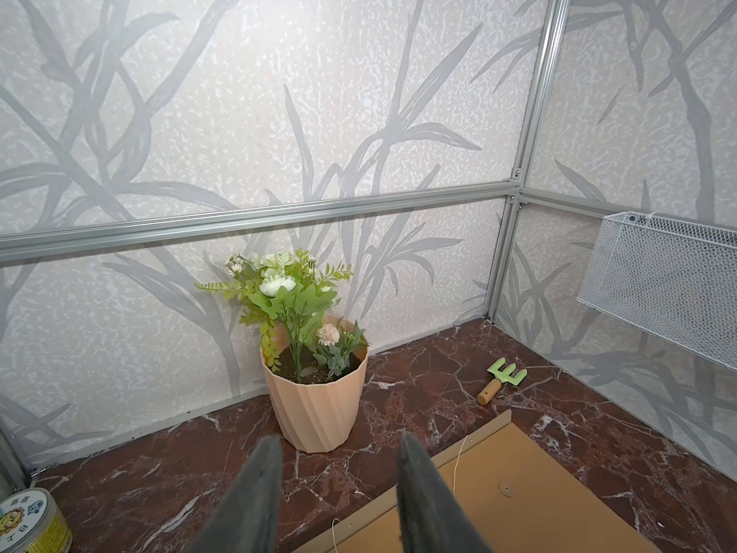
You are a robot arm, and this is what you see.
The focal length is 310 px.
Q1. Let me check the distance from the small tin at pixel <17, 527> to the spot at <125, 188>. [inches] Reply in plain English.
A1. Estimated: 17.9 in.

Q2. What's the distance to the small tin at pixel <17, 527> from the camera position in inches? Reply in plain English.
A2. Somewhere near 14.1 in.

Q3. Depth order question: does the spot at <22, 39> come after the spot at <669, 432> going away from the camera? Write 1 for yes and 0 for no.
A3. 0

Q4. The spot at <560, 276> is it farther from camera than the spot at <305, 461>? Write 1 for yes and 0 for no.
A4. 1

